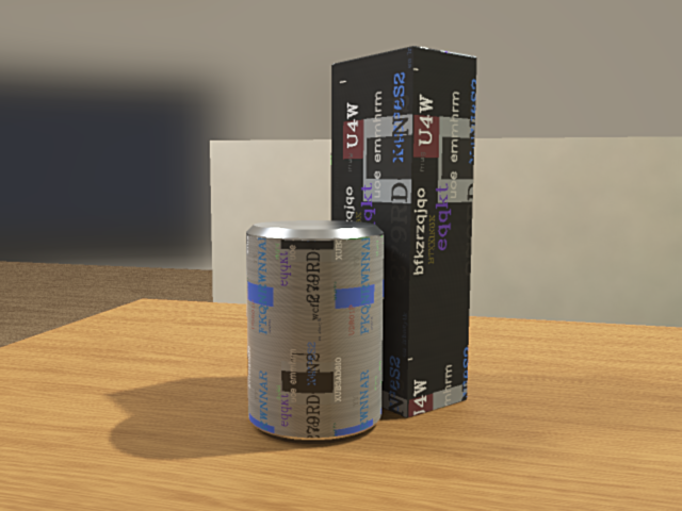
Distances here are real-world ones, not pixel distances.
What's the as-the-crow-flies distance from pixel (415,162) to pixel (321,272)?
roughly 84 millimetres
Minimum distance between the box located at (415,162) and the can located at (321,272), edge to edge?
roughly 5 millimetres
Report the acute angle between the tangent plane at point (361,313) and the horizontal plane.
roughly 90 degrees
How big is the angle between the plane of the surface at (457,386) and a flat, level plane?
roughly 90 degrees
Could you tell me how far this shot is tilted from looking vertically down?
roughly 83 degrees
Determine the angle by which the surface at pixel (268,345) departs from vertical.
roughly 0 degrees
